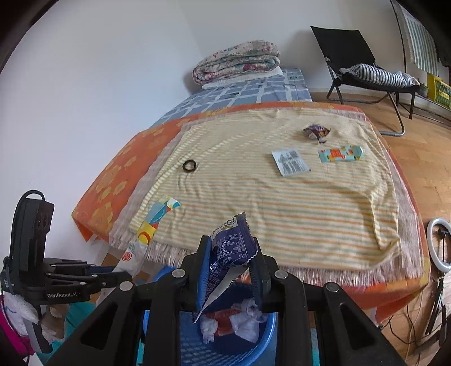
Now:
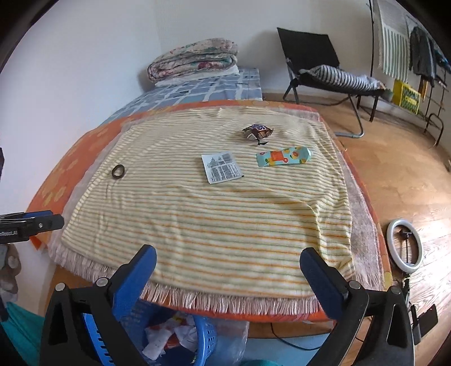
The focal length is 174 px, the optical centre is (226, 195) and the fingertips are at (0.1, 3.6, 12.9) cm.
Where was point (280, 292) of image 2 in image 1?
[346, 265]
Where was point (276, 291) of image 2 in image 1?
[343, 264]
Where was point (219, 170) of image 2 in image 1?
[289, 164]
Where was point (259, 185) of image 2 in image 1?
[324, 177]
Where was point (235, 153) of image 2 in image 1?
[300, 150]
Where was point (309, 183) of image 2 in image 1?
[364, 177]
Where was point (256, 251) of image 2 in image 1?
[326, 232]
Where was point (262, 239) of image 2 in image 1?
[330, 222]
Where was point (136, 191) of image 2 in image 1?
[213, 183]
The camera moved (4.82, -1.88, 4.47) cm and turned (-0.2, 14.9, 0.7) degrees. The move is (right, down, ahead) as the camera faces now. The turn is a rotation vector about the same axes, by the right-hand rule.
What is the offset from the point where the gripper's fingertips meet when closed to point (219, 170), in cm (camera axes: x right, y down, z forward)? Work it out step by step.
Same point in image 1: (289, 164)
Lens distortion: too large to triangulate
Depth ≈ 30.2 cm
Right of the camera ≈ -1.4 cm
Down from the camera ≈ -4.5 cm
From the fingertips = (right, down, depth) - fingertips = (-1.4, -4.5, 30.2) - (0.1, 3.6, 12.9) = (-1.5, -8.1, 17.3) cm
Would the fingertips close on that exact spot? no
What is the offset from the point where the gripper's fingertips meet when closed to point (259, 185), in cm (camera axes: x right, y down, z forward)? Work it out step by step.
Same point in image 1: (324, 177)
Lens distortion: too large to triangulate
Depth ≈ 27.6 cm
Right of the camera = (x - centre x) · depth / focal length = (259 - 226) · 27.6 / 174 = 5.2 cm
Down from the camera = (y - centre y) · depth / focal length = (185 - 195) · 27.6 / 174 = -1.6 cm
From the fingertips = (right, down, depth) - fingertips = (5.2, -1.6, 27.6) - (0.1, 3.6, 12.9) = (5.1, -5.2, 14.7) cm
Would the fingertips close on that exact spot? no
